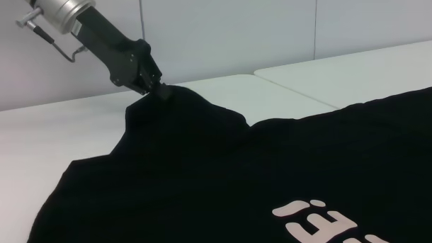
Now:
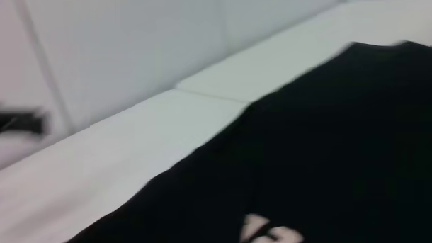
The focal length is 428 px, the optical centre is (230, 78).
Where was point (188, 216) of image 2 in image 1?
[267, 192]
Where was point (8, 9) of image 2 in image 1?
out of view
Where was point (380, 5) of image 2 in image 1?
out of view
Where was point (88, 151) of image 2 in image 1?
hidden
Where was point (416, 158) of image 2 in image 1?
out of view
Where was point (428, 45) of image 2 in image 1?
out of view
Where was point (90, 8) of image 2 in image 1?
out of view
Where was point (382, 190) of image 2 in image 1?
out of view
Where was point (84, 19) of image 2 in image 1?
out of view
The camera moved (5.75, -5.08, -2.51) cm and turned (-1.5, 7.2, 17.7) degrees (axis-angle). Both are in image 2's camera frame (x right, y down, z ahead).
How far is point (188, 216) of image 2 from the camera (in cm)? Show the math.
Match in image 1: (267, 192)
Lens distortion: small
With the camera's turn undone = (267, 192) rotated by (1.5, -7.2, -17.7) degrees = (245, 171)
Disparity in x = 245 - 188 = 57 px
Pixels from centre = 245 - 230 = 15 px
Depth = (focal length * move right - pixels from centre * move ahead) / disparity = (428 * 5.75 - 15 * (-2.51)) / 57 = (2461 - (-37.65)) / 57 = 2498.65 / 57 = 43.8 cm
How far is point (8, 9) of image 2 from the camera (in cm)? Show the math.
Match in image 1: out of view, so can't triangulate
Depth by eye ≈ 72.5 cm
